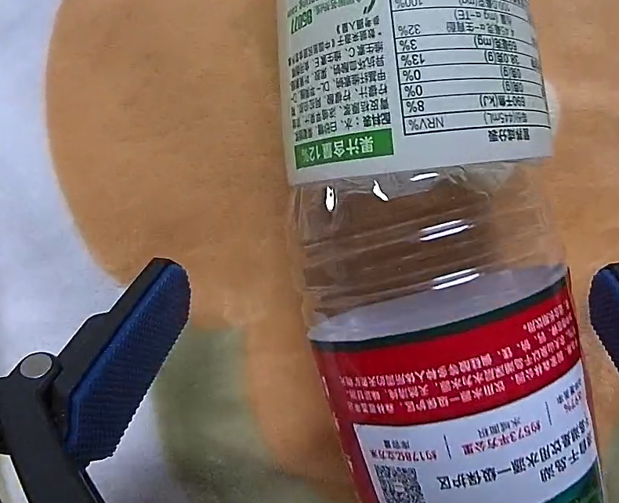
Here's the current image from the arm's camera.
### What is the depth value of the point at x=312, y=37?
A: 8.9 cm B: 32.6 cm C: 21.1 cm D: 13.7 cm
A: 8.9 cm

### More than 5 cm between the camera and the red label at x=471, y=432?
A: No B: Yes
B: Yes

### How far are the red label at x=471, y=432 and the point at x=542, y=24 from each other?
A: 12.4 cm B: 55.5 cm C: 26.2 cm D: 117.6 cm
A: 12.4 cm

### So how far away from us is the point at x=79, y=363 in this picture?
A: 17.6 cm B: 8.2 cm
B: 8.2 cm

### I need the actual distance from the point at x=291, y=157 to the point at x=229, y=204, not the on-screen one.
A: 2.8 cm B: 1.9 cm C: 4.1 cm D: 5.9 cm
C: 4.1 cm

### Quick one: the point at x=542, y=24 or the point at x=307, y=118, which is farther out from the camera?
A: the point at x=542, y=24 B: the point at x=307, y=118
A: the point at x=542, y=24

